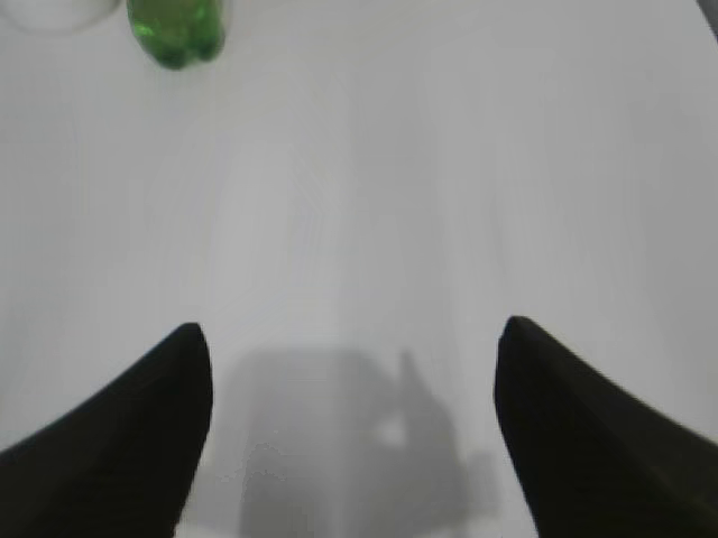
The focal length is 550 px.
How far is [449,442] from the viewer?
264 mm

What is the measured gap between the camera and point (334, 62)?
0.388 metres

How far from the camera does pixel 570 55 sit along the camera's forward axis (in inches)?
15.42

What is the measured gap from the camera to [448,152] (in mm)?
349

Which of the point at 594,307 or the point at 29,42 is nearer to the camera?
the point at 594,307

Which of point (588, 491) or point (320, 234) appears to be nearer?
point (588, 491)

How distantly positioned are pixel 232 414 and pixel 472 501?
120 mm

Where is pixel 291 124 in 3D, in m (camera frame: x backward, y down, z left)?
(-0.360, -0.081, 0.046)

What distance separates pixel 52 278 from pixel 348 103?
0.208 m

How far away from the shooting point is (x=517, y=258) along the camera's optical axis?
0.313 m

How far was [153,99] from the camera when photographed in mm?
371

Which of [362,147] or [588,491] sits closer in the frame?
[588,491]

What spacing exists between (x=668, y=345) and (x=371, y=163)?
0.194 m

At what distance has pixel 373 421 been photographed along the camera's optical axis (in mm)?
269

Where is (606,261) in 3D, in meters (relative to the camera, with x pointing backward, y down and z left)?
(-0.312, 0.007, -0.138)

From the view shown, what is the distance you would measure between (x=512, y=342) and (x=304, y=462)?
179mm

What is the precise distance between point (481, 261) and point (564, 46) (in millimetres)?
190

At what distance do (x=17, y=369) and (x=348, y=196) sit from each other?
197mm

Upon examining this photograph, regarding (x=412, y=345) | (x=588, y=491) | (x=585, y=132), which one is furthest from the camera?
(x=585, y=132)

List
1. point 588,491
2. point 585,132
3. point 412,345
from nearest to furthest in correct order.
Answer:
point 588,491 < point 412,345 < point 585,132

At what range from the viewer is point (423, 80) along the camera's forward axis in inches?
14.96

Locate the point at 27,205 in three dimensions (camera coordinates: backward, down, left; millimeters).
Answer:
(-329, -25, 198)

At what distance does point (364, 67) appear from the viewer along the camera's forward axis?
0.386 meters
